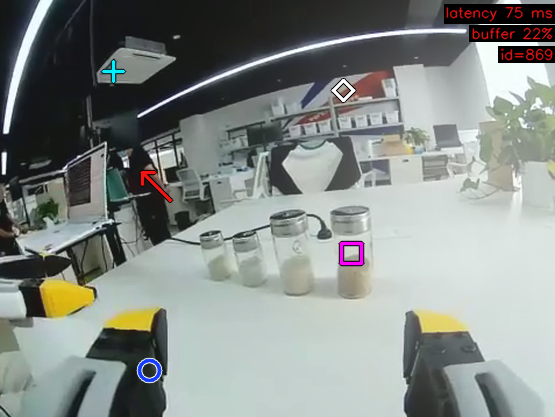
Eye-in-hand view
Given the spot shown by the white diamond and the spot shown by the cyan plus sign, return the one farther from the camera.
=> the spot shown by the white diamond
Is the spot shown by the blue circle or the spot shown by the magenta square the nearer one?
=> the spot shown by the blue circle
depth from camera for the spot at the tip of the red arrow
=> 6.3 feet
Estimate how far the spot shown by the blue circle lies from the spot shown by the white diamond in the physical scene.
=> 18.2 feet
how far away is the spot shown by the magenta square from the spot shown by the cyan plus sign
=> 11.6 feet
